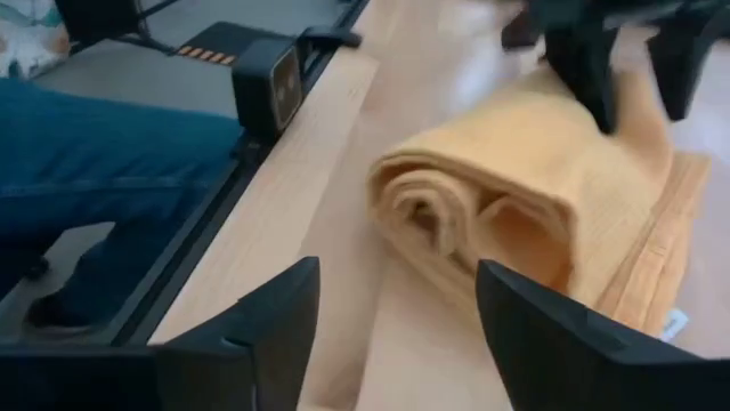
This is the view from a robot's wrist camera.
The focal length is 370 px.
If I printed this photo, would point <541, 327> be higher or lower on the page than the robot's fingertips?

lower

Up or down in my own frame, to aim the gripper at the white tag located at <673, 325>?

down

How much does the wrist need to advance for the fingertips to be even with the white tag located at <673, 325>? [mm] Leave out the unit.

60

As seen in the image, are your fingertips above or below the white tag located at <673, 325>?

above

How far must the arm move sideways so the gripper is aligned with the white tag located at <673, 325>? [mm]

right by 148

